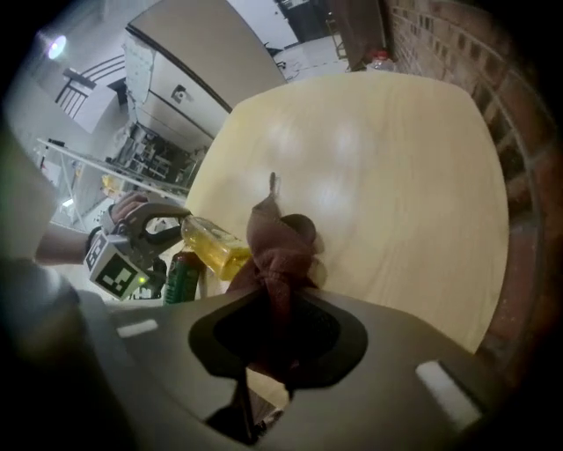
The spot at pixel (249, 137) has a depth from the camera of 0.264 metres.
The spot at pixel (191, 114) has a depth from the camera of 1.281 metres.
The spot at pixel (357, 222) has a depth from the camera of 0.130 metres.
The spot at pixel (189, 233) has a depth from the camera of 0.184 metres.
